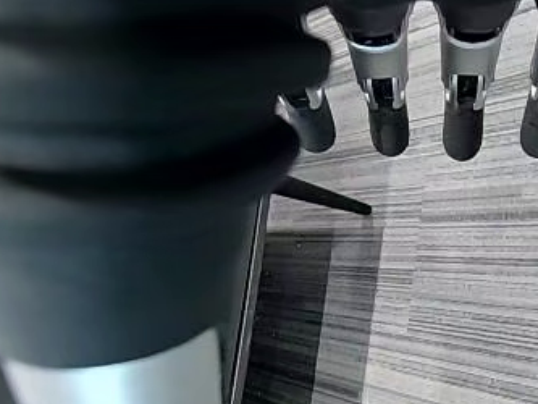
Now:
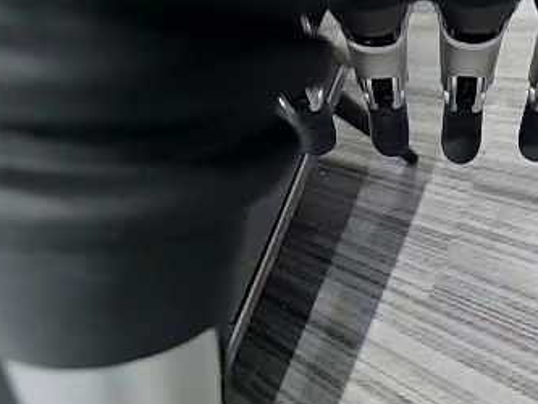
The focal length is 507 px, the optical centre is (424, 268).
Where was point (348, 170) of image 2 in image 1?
[317, 236]
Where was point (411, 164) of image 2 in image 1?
[367, 215]
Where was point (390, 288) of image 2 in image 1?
[374, 332]
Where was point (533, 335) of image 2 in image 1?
[499, 339]
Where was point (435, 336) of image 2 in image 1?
[419, 366]
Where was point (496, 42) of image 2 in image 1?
on the gripper
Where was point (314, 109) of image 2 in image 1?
on the gripper
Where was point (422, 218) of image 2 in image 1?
[386, 261]
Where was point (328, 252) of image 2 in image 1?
[318, 315]
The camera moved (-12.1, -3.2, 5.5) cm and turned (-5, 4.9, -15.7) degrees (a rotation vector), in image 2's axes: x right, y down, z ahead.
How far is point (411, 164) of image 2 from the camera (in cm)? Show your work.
In image 1: (367, 215)
Lens distortion: small
With the camera's turn undone = (367, 215) rotated by (5, -4.9, 15.7) degrees = (345, 149)
Shift in x = 345 − 411 = -66 px
Pixels from centre = 345 − 424 = -79 px
Depth = (focal length × move right − pixels from centre × move ahead) / shift = (507 × (-12.1) − (-79) × 5.5) / (-66) = (-6134.7 − (-434.5)) / (-66) = -5700.2 / (-66) = 86.4 cm
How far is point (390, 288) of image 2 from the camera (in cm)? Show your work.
In image 1: (374, 332)
Lens distortion: small
With the camera's turn undone = (374, 332) rotated by (5, -4.9, 15.7) degrees = (321, 267)
Shift in x = 321 − 390 = -69 px
Pixels from centre = 321 − 424 = -103 px
Depth = (focal length × move right − pixels from centre × move ahead) / shift = (507 × (-12.1) − (-103) × 5.5) / (-69) = (-6134.7 − (-566.5)) / (-69) = -5568.2 / (-69) = 80.7 cm
